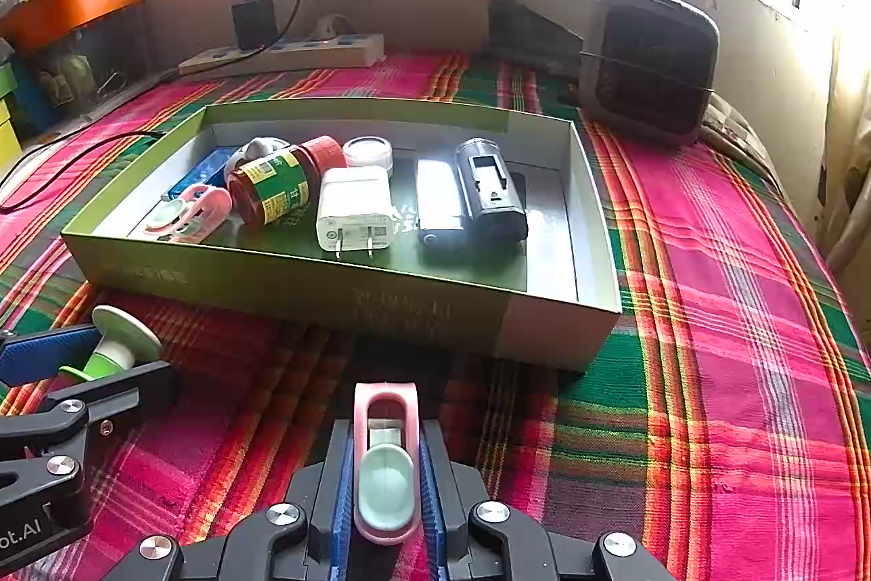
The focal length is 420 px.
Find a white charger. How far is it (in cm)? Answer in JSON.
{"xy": [355, 214], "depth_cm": 17.1}
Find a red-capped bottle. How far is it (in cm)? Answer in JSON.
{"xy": [276, 184], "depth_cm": 18.2}
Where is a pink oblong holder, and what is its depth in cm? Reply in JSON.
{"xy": [367, 395], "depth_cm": 11.8}
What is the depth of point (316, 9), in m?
0.431
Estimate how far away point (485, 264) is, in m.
0.179
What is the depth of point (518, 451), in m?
0.126
